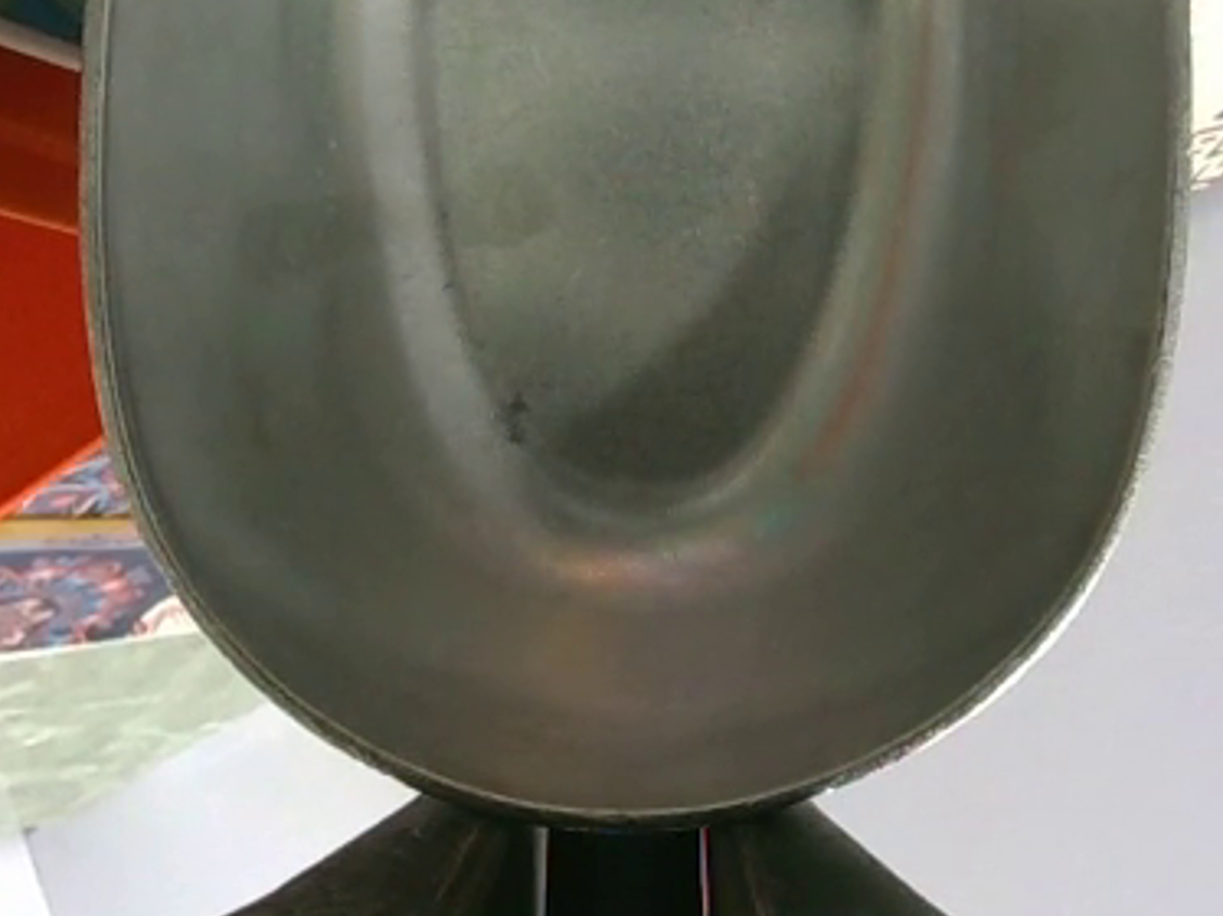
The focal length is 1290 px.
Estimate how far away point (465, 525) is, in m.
0.118
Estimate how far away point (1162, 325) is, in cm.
9.9
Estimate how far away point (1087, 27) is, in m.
0.102
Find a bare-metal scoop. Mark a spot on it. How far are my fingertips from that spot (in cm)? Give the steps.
Where the fingertips would meet: at (630, 718), depth ≈ 14.9 cm
Bare-metal scoop: at (632, 204), depth ≈ 12.1 cm
Forward = object depth - fingertip depth = 12.1 - 14.9 = -2.8 cm
Right of the fingertips ≈ 0.1 cm
Down from the fingertips ≈ -5.2 cm
Distance = √(forward² + right² + down²) = √((-2.8)² + 0.1² + (-5.2)²) = 5.9 cm
